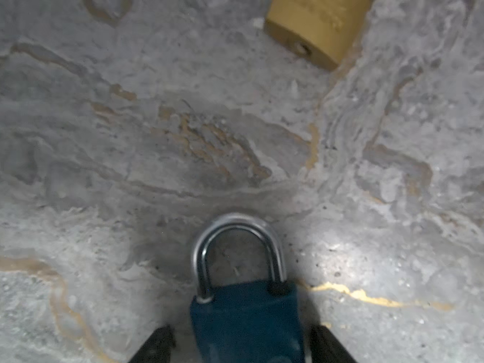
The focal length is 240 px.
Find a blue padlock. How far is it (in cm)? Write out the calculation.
Location: (246, 324)
Endpoints: (190, 312), (296, 298)
Size in the image = sqrt((296 - 190)^2 + (312 - 298)^2) = 107 px
True size: about 3.6 cm
Depth = focal length * true size / size in the image = 240 * 3.6 / 107 = 8.1 cm
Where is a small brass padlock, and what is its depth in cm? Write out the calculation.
Location: (316, 28)
Endpoints: (269, 35), (357, 35)
Size in the image = 357 - 269 = 88 px
True size: about 2.5 cm
Depth = focal length * true size / size in the image = 240 * 2.5 / 88 = 6.8 cm
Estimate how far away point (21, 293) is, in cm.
9.3
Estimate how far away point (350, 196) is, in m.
0.085
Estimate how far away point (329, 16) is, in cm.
6.5
